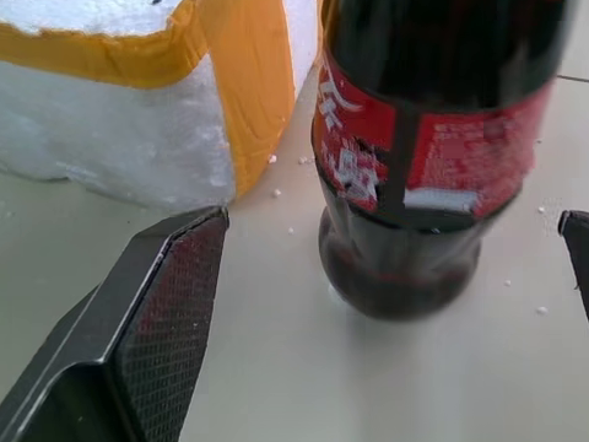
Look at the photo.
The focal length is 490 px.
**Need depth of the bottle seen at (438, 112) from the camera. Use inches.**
The camera is 3.6 inches from the bottle seen at (438, 112).

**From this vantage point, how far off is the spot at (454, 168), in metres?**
The depth is 0.101 metres.

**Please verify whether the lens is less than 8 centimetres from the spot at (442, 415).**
no

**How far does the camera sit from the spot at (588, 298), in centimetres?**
That's 8.9 centimetres.

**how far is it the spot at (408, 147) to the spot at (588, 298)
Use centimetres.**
roughly 4.5 centimetres

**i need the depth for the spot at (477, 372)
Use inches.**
Its depth is about 6.7 inches.

